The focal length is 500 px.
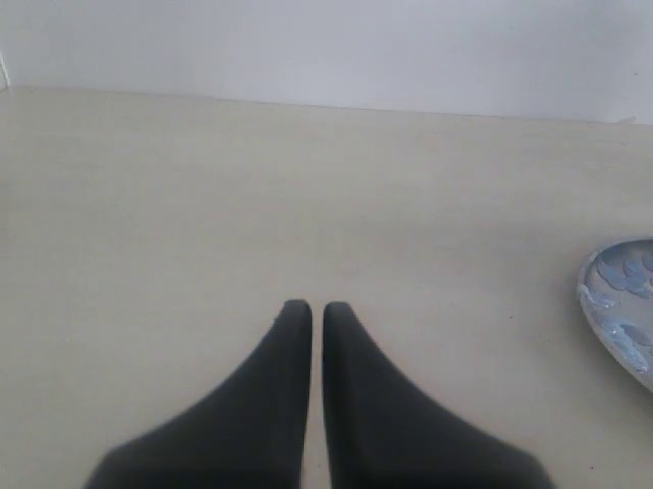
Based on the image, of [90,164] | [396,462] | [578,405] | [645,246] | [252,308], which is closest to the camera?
[396,462]

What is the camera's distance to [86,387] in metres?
0.307

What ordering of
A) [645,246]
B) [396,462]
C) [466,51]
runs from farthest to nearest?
[466,51], [645,246], [396,462]

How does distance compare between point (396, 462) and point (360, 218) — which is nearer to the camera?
point (396, 462)

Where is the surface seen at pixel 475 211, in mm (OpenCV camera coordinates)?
(145, -10, 483)

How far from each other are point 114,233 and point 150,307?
101 mm

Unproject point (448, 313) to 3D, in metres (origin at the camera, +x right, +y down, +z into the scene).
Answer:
(0.091, 0.068, 0.371)

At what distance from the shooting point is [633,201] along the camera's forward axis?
0.510 m

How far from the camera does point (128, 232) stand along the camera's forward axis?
1.425 ft

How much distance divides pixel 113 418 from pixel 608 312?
344 mm

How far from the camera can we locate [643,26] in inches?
23.29

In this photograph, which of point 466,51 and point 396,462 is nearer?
point 396,462

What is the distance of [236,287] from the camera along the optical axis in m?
0.383

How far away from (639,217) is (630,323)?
0.540ft

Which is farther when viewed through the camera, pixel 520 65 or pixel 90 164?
pixel 520 65

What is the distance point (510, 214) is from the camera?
482 mm

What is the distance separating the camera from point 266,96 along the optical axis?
0.664m

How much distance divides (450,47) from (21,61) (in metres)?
0.543

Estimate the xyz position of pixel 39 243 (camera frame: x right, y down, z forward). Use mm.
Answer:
(-235, 18, 417)

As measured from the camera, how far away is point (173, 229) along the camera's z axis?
1.442 feet

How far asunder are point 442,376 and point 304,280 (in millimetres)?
126

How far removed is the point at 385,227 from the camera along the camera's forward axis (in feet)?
1.496

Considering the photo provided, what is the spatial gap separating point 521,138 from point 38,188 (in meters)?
0.538
